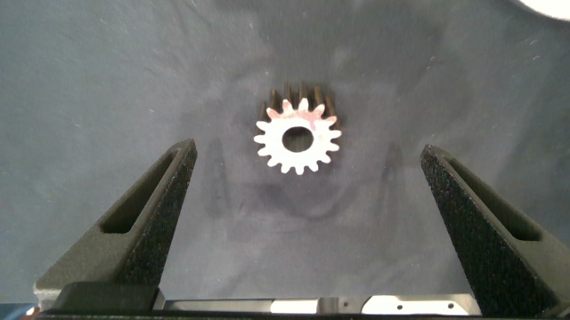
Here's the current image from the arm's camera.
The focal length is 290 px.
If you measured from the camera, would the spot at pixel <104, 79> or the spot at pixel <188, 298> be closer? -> The spot at pixel <104, 79>
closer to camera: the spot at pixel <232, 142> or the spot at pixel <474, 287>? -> The spot at pixel <474, 287>
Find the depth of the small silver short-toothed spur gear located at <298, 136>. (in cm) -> 15.0 centimeters
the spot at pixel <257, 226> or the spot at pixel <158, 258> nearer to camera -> The spot at pixel <158, 258>
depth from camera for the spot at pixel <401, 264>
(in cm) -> 23.0 centimeters
